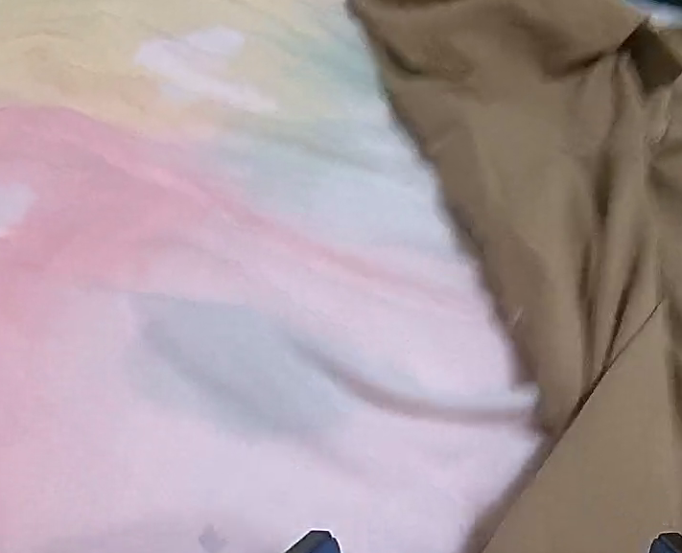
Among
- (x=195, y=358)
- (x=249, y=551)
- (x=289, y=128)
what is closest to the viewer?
(x=249, y=551)

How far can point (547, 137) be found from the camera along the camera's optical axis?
35.5 centimetres

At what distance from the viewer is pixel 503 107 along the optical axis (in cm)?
36.7

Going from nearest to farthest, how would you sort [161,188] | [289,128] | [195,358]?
[195,358], [161,188], [289,128]

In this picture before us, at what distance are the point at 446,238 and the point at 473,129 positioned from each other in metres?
0.071

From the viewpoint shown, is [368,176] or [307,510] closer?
[307,510]

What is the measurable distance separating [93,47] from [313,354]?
22.1cm

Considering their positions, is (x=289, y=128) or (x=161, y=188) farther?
(x=289, y=128)

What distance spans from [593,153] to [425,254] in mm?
135

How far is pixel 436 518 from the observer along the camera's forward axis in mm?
203

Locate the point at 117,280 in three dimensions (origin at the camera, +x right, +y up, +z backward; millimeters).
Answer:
(-74, 0, -228)

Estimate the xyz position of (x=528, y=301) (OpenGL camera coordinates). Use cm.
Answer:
(6.9, -0.9, -26.1)

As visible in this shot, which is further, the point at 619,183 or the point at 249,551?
the point at 619,183

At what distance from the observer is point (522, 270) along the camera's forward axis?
271 mm

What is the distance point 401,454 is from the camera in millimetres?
216

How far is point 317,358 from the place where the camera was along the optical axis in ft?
0.776

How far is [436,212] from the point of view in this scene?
0.993 ft

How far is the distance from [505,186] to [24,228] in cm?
19.6

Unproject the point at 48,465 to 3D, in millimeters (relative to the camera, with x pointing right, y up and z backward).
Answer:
(-82, -48, -182)

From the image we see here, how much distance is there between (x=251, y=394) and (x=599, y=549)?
11.7cm

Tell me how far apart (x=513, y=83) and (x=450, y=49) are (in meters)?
0.040

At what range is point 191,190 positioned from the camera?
0.922 feet

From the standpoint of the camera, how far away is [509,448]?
226 mm
